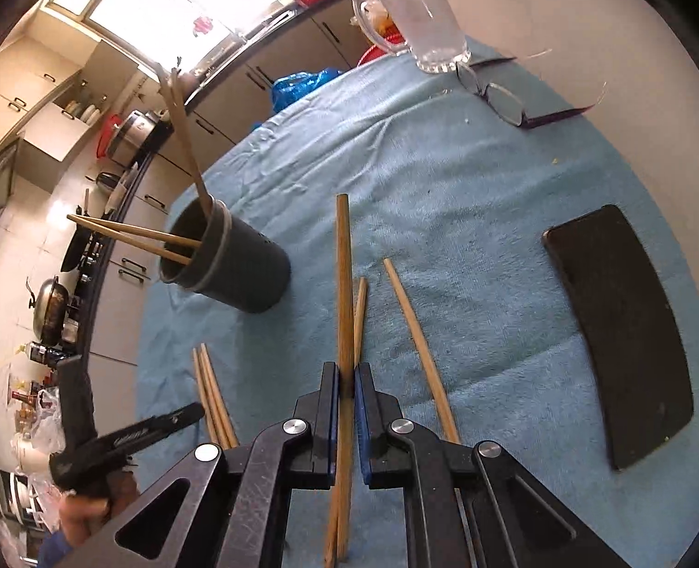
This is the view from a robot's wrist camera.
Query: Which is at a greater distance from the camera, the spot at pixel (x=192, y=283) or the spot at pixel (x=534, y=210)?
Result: The spot at pixel (x=192, y=283), by depth.
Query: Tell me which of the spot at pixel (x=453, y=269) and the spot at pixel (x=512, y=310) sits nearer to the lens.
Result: I'd say the spot at pixel (x=512, y=310).
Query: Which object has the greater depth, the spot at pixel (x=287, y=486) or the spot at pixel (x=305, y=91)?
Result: Farther: the spot at pixel (x=305, y=91)
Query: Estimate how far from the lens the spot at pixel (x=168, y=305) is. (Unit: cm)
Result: Roughly 38.8 centimetres from the viewpoint.
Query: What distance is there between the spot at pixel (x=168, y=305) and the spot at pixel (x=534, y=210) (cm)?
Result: Looks like 48.4 centimetres.
